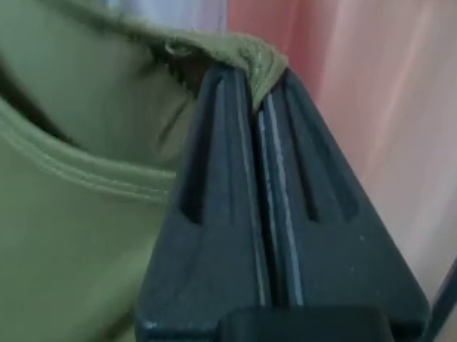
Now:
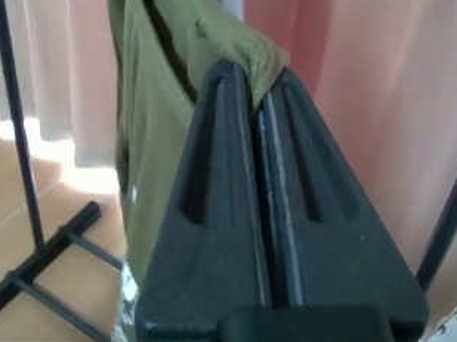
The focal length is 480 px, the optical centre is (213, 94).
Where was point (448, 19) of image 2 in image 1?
[453, 53]
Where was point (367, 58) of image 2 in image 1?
[366, 89]
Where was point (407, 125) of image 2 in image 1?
[405, 159]
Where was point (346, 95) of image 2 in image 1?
[342, 126]
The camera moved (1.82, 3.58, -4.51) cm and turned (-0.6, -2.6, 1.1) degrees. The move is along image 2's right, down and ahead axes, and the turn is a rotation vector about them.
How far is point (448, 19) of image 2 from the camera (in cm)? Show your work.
Match in image 1: (453, 53)
Lens distortion: small
With the camera's turn undone = (453, 53) rotated by (0.6, 2.6, -1.1) degrees = (480, 42)
Disparity in x = 480 − 448 = 32 px
Pixels from centre = 480 − 213 = 267 px
Depth = (focal length × move right − pixels from centre × move ahead) ÷ disparity = (480 × 1.82 − 267 × (-4.51)) ÷ 32 = (873.6 − (-1204.17)) ÷ 32 = 2077.77 ÷ 32 = 64.9 cm
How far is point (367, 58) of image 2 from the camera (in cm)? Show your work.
Match in image 1: (366, 89)
Lens distortion: small
With the camera's turn undone = (366, 89) rotated by (0.6, 2.6, -1.1) degrees = (390, 81)
Disparity in x = 390 − 367 = 23 px
Pixels from centre = 390 − 213 = 177 px
Depth = (focal length × move right − pixels from centre × move ahead) ÷ disparity = (480 × 1.82 − 177 × (-4.51)) ÷ 23 = (873.6 − (-798.27)) ÷ 23 = 1671.87 ÷ 23 = 72.7 cm
